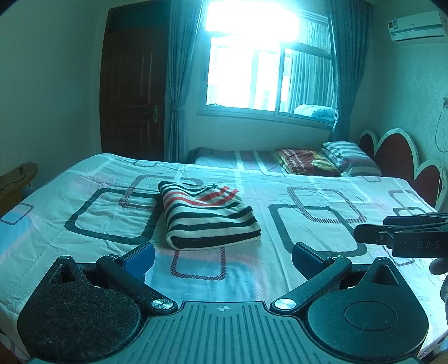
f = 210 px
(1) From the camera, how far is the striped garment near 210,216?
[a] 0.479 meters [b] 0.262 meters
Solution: [a]
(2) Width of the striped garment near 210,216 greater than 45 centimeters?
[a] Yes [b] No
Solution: [b]
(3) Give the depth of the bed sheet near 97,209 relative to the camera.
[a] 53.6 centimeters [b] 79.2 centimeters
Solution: [a]
